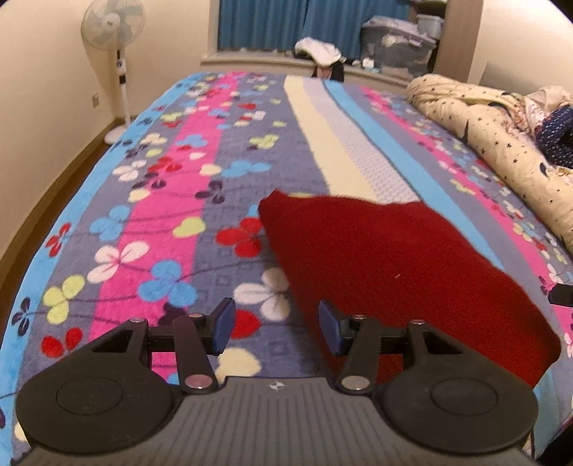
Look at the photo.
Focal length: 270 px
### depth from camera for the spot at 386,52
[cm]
165.4 centimetres

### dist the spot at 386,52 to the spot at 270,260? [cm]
223.7 centimetres

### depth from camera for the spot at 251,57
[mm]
1649 millimetres

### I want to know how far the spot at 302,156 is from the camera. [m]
0.530 metres

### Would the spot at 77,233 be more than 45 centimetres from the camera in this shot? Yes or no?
no

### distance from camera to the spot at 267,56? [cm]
173.1 centimetres

